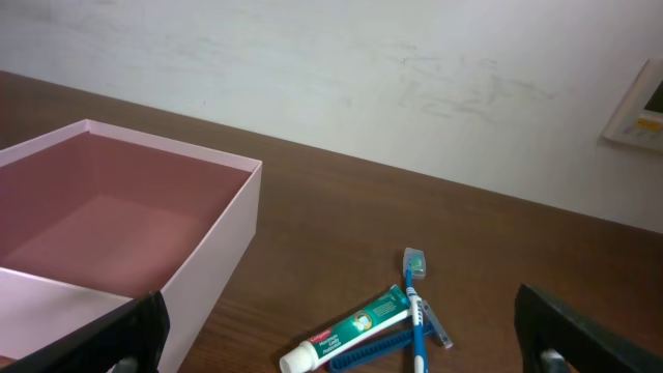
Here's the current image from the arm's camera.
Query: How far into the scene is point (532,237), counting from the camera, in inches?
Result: 19.9 in.
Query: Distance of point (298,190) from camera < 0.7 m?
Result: Yep.
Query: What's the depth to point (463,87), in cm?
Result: 55.1 cm.
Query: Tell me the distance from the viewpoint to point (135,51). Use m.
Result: 0.620 m.
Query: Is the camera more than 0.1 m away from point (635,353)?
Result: Nope.
